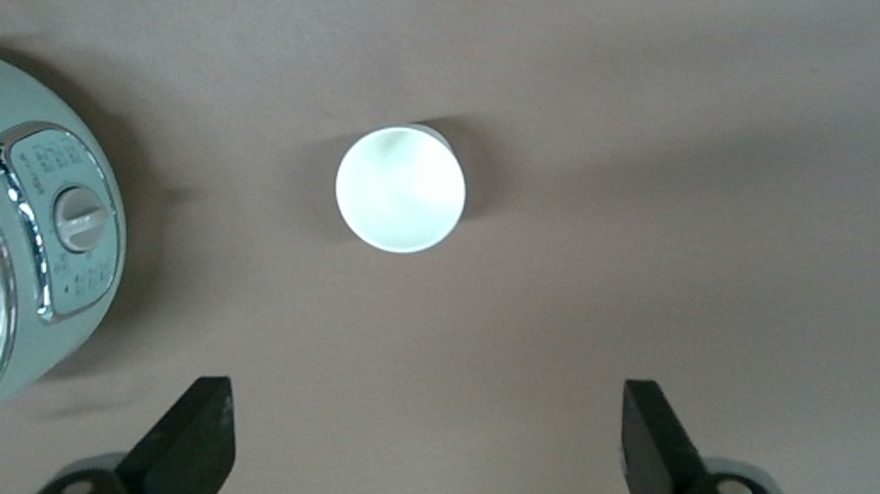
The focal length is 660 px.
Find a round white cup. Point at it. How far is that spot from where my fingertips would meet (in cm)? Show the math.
Where the fingertips would meet: at (427, 415), depth ~ 16.4 cm
Round white cup: at (401, 176), depth ~ 47.7 cm
Forward = object depth - fingertip depth = 47.7 - 16.4 = 31.3 cm
Right of the fingertips ~ -3.8 cm
Down from the fingertips ~ -5.5 cm
Total distance = sqrt(forward**2 + right**2 + down**2) = sqrt(31.3**2 + (-3.8)**2 + (-5.5)**2) = 32.0 cm
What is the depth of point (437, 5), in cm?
45.3
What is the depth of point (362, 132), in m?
0.474
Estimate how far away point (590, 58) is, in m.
0.458
